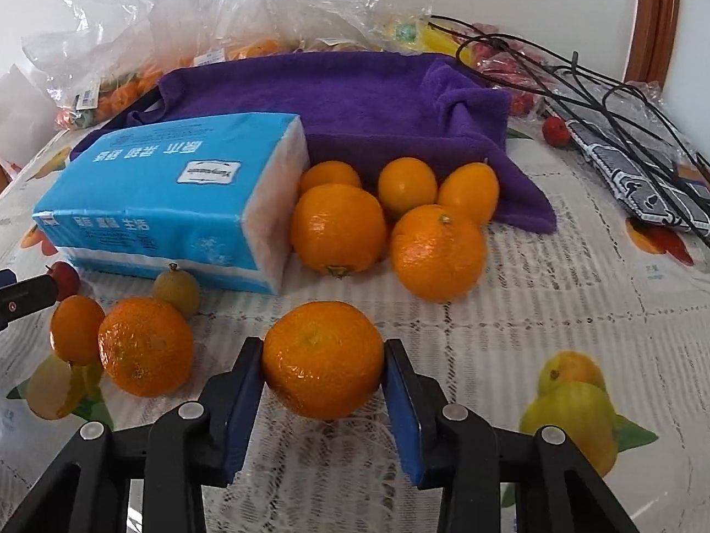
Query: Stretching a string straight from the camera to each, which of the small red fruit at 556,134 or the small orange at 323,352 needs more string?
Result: the small red fruit
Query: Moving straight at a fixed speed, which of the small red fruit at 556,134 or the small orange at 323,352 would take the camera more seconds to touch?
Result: the small red fruit
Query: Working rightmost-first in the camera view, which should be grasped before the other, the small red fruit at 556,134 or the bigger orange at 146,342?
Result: the small red fruit
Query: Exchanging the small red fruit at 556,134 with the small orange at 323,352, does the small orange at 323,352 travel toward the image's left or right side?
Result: right
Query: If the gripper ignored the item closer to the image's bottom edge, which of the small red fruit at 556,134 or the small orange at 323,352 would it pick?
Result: the small red fruit
